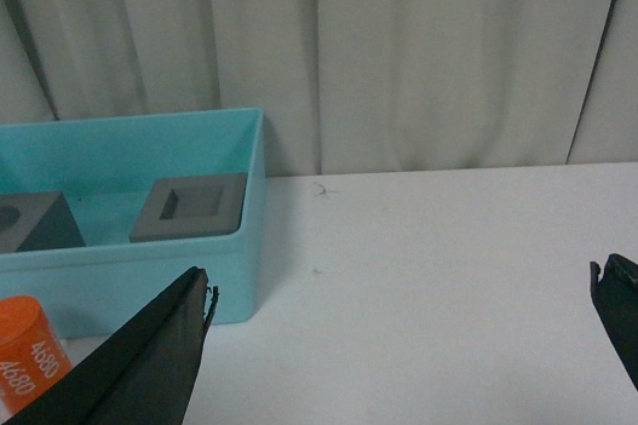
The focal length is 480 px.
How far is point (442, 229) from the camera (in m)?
0.527
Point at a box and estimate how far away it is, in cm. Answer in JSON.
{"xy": [108, 182], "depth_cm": 58.8}
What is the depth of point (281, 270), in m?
0.479
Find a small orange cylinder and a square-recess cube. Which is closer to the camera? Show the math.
Small orange cylinder: at (9, 338), depth ≈ 31.2 cm
Square-recess cube: at (191, 206), depth ≈ 44.8 cm
Depths: 31.2 < 44.8
Closer to the camera: small orange cylinder
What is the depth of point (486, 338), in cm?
40.3
